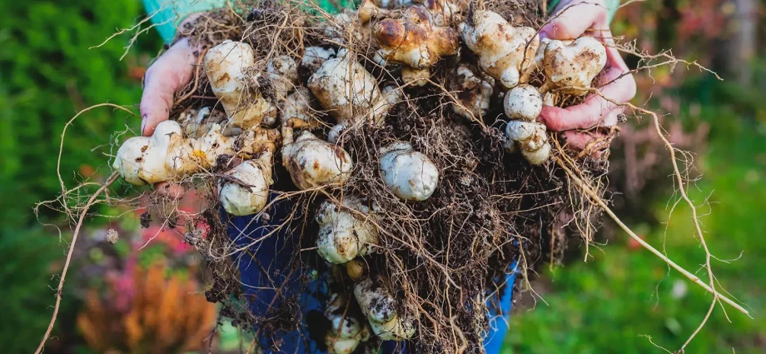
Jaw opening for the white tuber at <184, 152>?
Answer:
approx. 4.6 cm
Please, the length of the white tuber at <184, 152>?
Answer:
approx. 14.7 cm
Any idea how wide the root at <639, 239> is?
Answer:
approx. 0.3 cm
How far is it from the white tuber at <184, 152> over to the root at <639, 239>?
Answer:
approx. 41.2 cm
